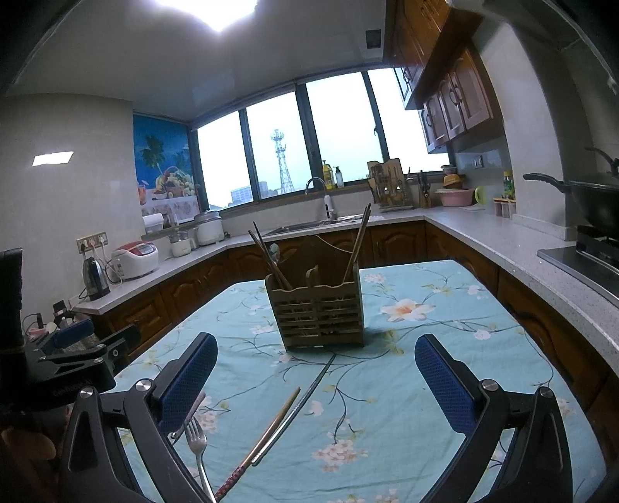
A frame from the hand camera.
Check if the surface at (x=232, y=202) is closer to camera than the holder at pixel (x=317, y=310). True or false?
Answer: false
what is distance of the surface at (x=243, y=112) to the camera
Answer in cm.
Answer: 206.9 centimeters
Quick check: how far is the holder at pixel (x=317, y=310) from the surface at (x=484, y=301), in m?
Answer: 0.345 meters
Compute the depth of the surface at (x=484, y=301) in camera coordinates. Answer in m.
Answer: 0.395 meters
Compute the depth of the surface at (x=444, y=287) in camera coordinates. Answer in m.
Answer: 0.501 meters
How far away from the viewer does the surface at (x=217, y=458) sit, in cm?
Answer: 19.1 centimeters
